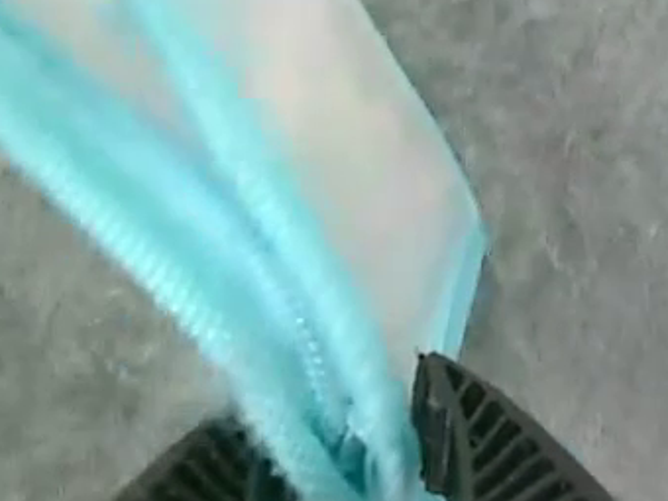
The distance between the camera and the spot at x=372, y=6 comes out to eleven inches.
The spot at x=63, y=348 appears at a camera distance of eleven inches.
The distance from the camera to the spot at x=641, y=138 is twelve inches.
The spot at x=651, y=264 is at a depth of twelve inches.
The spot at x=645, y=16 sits twelve inches from the camera.
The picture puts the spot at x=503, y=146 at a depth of twelve inches.
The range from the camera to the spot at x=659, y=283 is twelve inches.
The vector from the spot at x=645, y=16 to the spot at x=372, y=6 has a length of four inches.
